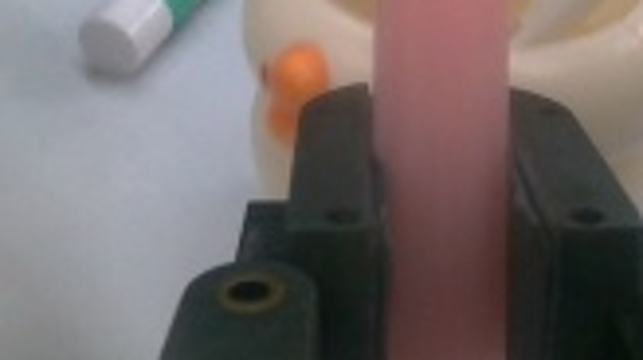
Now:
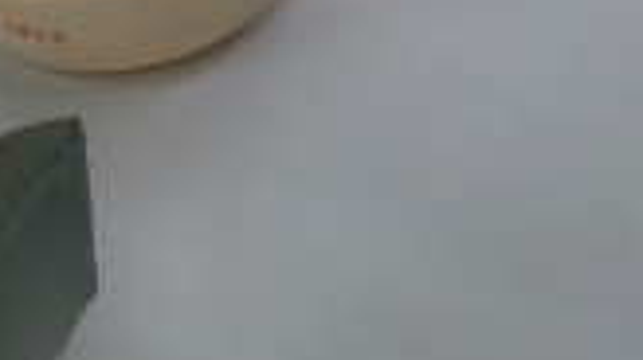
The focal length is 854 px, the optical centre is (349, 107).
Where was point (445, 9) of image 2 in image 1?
out of view
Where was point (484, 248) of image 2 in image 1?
out of view
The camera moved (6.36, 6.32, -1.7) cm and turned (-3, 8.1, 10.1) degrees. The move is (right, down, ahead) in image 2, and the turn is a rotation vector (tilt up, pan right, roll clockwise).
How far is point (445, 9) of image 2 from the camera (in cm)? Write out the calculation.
Match in image 1: out of view, so can't triangulate
Estimated depth ≈ 25.6 cm
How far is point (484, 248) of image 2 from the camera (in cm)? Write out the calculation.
Match in image 1: out of view, so can't triangulate
Estimated depth ≈ 18.8 cm
